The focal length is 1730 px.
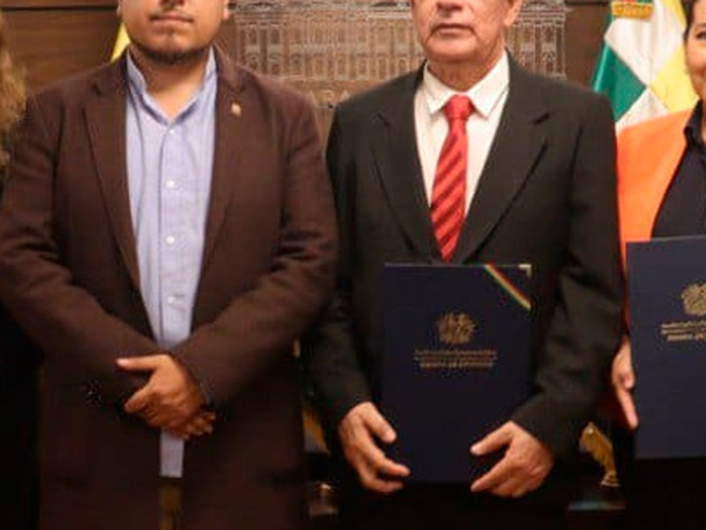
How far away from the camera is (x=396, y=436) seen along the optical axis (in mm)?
2561

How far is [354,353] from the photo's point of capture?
266 cm

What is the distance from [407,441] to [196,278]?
41 centimetres

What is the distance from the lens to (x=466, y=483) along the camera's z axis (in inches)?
102

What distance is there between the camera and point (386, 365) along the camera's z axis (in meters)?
2.57

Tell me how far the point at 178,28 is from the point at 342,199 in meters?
0.37

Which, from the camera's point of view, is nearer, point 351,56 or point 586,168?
point 586,168

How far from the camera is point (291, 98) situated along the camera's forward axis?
2.73m

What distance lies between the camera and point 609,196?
8.69 ft

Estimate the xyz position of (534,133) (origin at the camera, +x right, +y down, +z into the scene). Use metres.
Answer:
(0.28, -0.20, 2.64)

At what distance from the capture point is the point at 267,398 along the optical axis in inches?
103

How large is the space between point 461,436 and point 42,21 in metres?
3.16

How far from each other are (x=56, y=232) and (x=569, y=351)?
81cm

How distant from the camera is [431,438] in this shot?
8.40 ft

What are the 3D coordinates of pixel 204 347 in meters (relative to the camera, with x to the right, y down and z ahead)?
(-0.22, 0.12, 2.52)

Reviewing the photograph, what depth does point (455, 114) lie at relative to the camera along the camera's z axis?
2.68m

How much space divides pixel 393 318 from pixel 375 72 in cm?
270

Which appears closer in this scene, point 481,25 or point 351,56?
point 481,25

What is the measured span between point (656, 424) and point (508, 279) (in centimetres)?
31

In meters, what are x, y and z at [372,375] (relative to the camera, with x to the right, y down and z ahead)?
(0.03, 0.17, 2.64)
